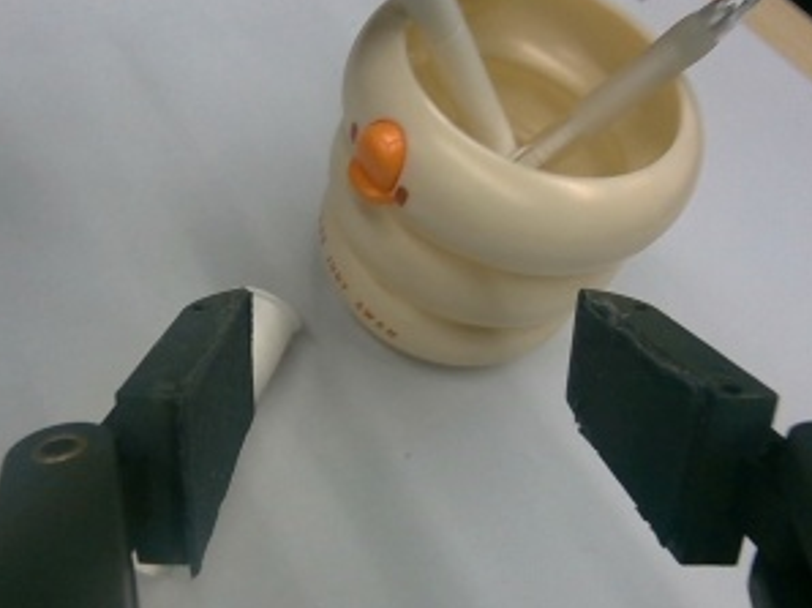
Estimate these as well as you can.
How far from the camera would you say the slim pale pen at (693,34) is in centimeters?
roughly 15.2cm

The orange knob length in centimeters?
roughly 2.0cm

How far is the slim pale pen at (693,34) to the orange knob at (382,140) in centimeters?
roughly 8.7cm

